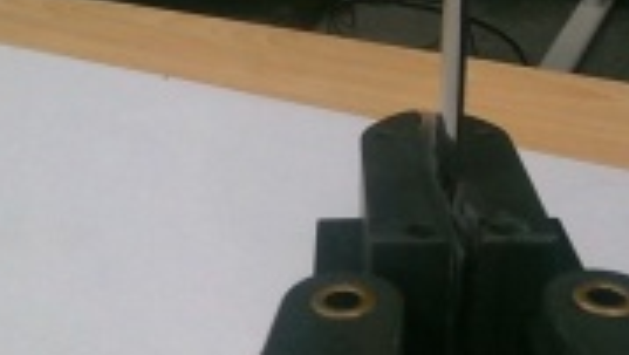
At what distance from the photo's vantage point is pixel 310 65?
49.0 cm

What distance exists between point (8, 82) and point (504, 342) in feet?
1.531

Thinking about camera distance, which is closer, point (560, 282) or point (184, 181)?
point (560, 282)

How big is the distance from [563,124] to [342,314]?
1.190ft

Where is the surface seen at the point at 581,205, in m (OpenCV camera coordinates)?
(0.118, 0.012, 0.332)

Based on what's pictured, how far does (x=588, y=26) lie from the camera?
157.1 cm

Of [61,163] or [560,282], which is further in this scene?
[61,163]

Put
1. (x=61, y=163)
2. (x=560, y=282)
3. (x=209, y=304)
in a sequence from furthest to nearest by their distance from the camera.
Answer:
(x=61, y=163) → (x=209, y=304) → (x=560, y=282)

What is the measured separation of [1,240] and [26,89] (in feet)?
0.449

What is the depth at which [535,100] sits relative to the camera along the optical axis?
1.398 ft

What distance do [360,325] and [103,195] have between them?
339mm

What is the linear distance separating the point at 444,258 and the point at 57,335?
279 mm

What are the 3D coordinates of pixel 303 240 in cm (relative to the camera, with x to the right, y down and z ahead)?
(-0.4, 2.8, 34.3)

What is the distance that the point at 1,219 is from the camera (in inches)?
15.27

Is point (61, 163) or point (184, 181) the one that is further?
point (61, 163)

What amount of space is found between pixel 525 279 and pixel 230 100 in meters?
0.370

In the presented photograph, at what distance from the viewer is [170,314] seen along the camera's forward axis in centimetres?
32.3

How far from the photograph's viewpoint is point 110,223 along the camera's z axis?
1.224 feet

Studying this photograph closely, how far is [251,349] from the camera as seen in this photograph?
0.303m

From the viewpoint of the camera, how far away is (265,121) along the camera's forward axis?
0.416 meters

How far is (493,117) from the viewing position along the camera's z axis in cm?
41.9

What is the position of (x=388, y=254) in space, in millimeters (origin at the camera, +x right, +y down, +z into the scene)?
(8, 8, 77)

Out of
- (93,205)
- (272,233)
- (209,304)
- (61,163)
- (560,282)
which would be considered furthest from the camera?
(61,163)
